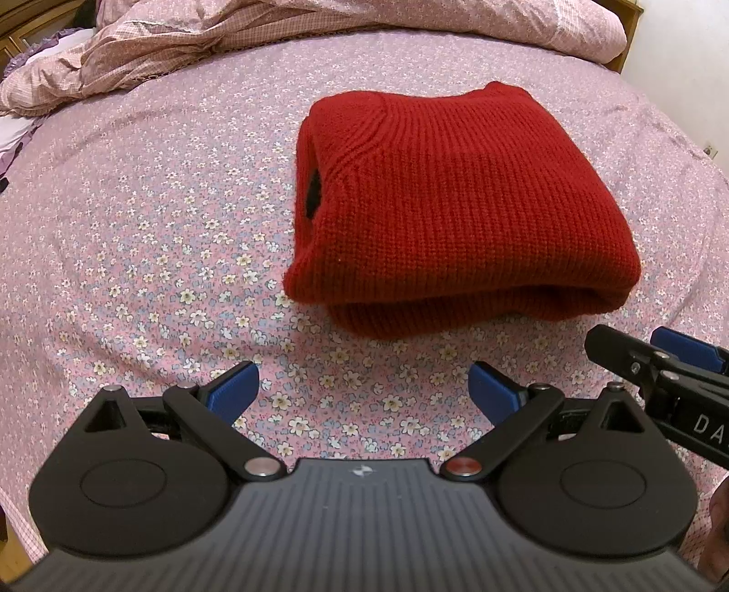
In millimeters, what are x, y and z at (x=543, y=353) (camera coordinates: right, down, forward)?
(128, 48, 217)

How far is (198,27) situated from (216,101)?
287 mm

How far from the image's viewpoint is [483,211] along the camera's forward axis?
158 mm

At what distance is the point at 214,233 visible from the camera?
25.1 cm

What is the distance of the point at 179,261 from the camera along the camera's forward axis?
0.237 m

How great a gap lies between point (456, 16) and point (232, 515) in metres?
0.819

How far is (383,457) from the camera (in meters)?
0.174

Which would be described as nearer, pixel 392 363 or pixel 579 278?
pixel 579 278

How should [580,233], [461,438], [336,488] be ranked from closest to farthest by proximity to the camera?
1. [336,488]
2. [580,233]
3. [461,438]

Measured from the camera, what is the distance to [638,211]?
0.278 m

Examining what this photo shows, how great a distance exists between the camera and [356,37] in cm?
54.7

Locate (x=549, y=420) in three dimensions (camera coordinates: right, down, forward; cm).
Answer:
(5.0, 3.6, 7.7)

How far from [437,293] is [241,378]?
9.6 centimetres

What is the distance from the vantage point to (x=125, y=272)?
0.751 ft

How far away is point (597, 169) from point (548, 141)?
19.2 centimetres

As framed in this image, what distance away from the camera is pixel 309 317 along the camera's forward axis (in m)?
0.220

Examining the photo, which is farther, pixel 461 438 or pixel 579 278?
pixel 461 438

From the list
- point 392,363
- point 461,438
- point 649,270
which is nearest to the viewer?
point 461,438

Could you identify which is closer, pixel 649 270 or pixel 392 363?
pixel 392 363

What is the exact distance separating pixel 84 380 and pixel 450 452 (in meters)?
0.254

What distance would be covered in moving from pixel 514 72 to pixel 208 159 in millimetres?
514

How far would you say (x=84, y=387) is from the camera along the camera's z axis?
176 millimetres

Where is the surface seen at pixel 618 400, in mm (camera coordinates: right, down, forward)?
(75, 34, 75)
